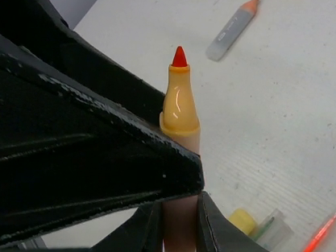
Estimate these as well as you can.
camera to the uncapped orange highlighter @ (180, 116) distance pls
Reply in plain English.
The distance from the camera to the uncapped orange highlighter @ (180, 116) is 10.5 cm.

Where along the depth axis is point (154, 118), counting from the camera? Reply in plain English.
Point (154, 118) has a depth from the camera of 14.9 cm.

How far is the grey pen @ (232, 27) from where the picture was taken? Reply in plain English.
The camera sees the grey pen @ (232, 27) at a depth of 40.5 cm.

